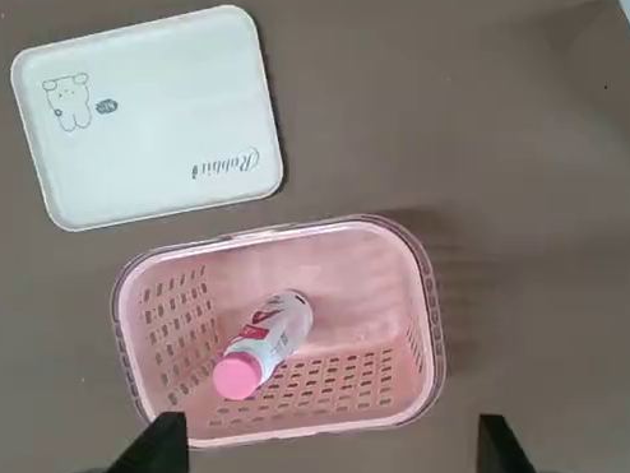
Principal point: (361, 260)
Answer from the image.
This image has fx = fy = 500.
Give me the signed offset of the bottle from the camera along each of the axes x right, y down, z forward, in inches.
(-3.3, 2.6, 19.5)

